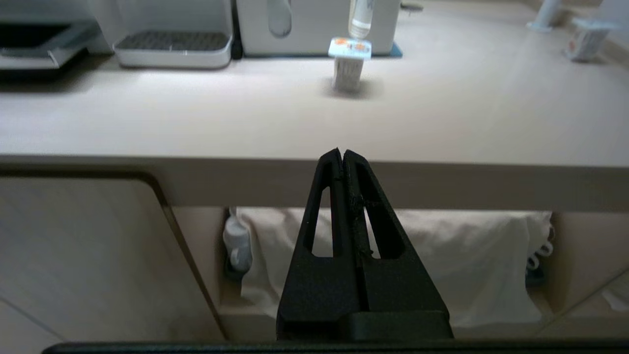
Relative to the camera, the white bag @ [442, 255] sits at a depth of 0.718 metres.
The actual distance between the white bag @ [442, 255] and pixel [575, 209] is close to 0.303 metres.
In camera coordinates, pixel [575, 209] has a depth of 0.461 metres.
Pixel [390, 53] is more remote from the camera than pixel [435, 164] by 0.217 metres.
